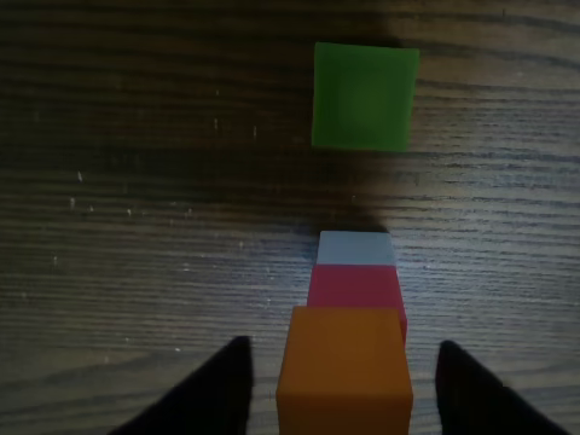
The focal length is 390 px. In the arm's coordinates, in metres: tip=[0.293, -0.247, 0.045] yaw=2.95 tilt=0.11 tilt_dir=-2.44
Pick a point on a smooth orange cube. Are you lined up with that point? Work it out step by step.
Smooth orange cube: at (343, 394)
Where the gripper would land: (340, 257)
Error right in the picture ≈ 0.001 m
Error up in the picture ≈ 0.011 m, after correcting for the viewing angle (in raw pixels, the point is below the landing spot)
Picture right, in the arm's axes = (cos(yaw), sin(yaw)) = (cos(2.95), sin(2.95)) = (-0.982, 0.190)
Picture up, in the arm's axes = (-sin(yaw), cos(yaw)) = (-0.190, -0.982)
Move = error right × picture right + error up × picture up = 0.001 × (-0.982, 0.190) + 0.011 × (-0.190, -0.982) = (-0.003, -0.011) m
New position = tip + move = (0.293, -0.247) + (-0.003, -0.011) = (0.290, -0.258) m
Distance to move = √((-0.003)² + (-0.011)²) = 0.011 m
Lined up (within 0.02 m)? 0.011 < 0.02, so yes
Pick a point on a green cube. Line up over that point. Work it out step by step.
Green cube: at (365, 74)
Where the gripper would land: (340, 257)
Error right in the picture ≈ 0.008 m
Error up in the picture ≈ 0.066 m
Picture right, in the arm's axes = (cos(yaw), sin(yaw)) = (cos(2.95), sin(2.95)) = (-0.982, 0.190)
Picture up, in the arm's axes = (-sin(yaw), cos(yaw)) = (-0.190, -0.982)
Move = error right × picture right + error up × picture up = 0.008 × (-0.982, 0.190) + 0.066 × (-0.190, -0.982) = (-0.020, -0.063) m
New position = tip + move = (0.293, -0.247) + (-0.020, -0.063) = (0.273, -0.310) m
Distance to move = √((-0.020)² + (-0.063)²) = 0.066 m
Lined up before the move (within 0.02 m)? 0.066 ≥ 0.02, so no
